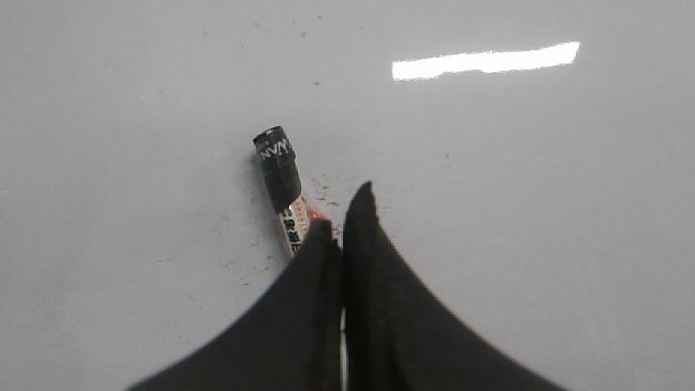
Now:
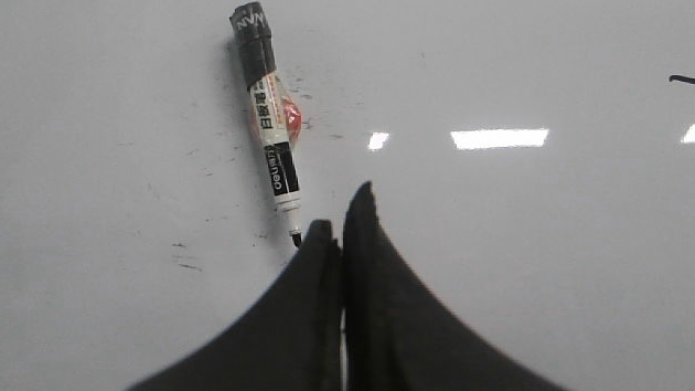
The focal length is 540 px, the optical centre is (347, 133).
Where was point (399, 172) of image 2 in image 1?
[429, 273]
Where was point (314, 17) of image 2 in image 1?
[336, 124]
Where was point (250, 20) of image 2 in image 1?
[274, 150]
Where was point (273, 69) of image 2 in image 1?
[299, 193]
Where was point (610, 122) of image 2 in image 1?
[640, 214]
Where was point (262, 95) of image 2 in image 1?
[290, 221]
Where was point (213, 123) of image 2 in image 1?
[245, 235]
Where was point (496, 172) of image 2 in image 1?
[525, 269]
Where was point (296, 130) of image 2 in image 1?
hidden
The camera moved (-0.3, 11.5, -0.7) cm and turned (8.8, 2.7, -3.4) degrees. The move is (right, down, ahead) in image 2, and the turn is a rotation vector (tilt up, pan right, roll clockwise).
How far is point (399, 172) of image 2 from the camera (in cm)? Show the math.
Same point in image 1: (429, 273)
Lens distortion: small
Corrected for the turn = (429, 273) rotated by (-8.8, -2.7, 3.4) degrees = (395, 369)
Disparity in y = 369 - 172 = 197 px
Pixels from centre = 369 - 133 = 236 px
Depth = (focal length * move down - pixels from centre * move ahead) / disparity = (540 * 11.5 - 236 * (-0.7)) / 197 = (6210 - (-165.2)) / 197 = 6375.2 / 197 = 32.4 cm
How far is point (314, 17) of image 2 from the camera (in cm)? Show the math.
Same point in image 1: (336, 124)
Lens distortion: small
Corrected for the turn = (336, 124) rotated by (-8.8, -2.7, 3.4) degrees = (308, 206)
Disparity in y = 206 - 17 = 189 px
Pixels from centre = 206 - 133 = 73 px
Depth = (focal length * move down - pixels from centre * move ahead) / disparity = (540 * 11.5 - 73 * (-0.7)) / 189 = (6210 - (-51.1)) / 189 = 6261.1 / 189 = 33.1 cm
